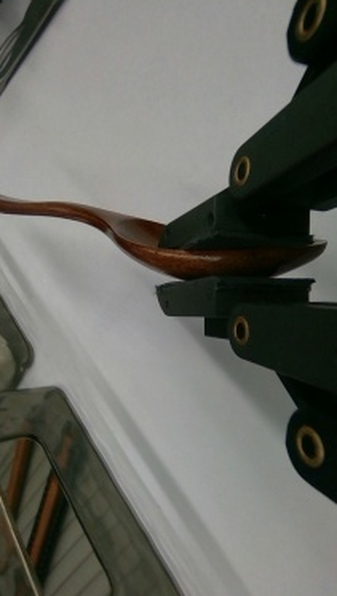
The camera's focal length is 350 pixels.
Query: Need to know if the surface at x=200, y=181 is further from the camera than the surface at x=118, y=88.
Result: Nope.
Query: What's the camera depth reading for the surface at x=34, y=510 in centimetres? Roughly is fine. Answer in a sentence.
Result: From the look of it, the surface at x=34, y=510 is 22 cm from the camera.
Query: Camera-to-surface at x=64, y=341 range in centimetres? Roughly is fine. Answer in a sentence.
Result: The camera is separated from the surface at x=64, y=341 by 22 cm.
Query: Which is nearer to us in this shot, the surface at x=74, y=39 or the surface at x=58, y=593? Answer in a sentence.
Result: Looking at the surface at x=74, y=39 and the surface at x=58, y=593, what sits nearer the lens is the surface at x=58, y=593.
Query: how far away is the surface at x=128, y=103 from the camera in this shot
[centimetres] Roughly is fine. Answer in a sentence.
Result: From the look of it, the surface at x=128, y=103 is 21 cm from the camera.
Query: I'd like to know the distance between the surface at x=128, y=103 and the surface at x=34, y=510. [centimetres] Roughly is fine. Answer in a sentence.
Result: The segment joining the surface at x=128, y=103 and the surface at x=34, y=510 has a length of 26 cm.
